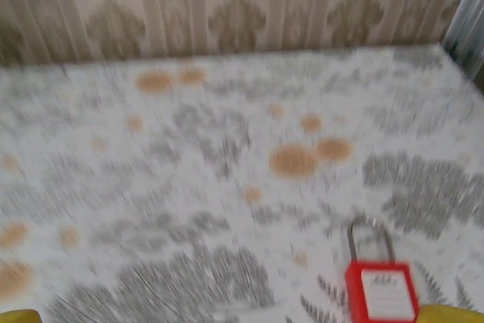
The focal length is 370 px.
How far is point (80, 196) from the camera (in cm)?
30.8
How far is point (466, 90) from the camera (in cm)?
39.3
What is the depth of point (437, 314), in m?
0.09
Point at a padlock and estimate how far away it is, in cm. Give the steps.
Position in the image: (383, 301)
Endpoints: (347, 284), (410, 274)
Size in the image = √((410 − 347)² + (284 − 274)²) = 64 px
Physical size ≈ 4.0 cm
Depth = focal length × physical size ÷ size in the image = 370 × 4.0 ÷ 64 = 23.1 cm
